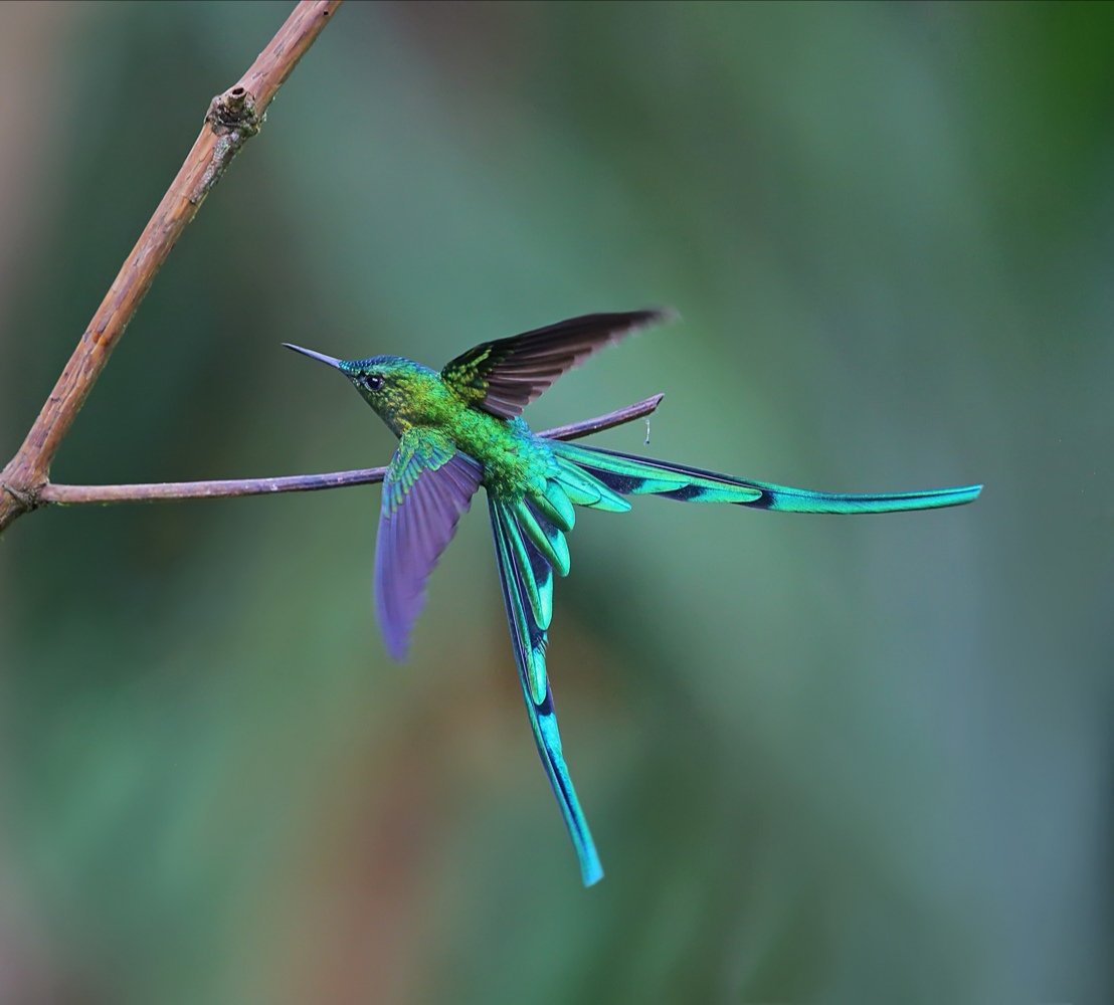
Q: How long is it, the brown twig at (301,478)?
A: Around 15.2 cm
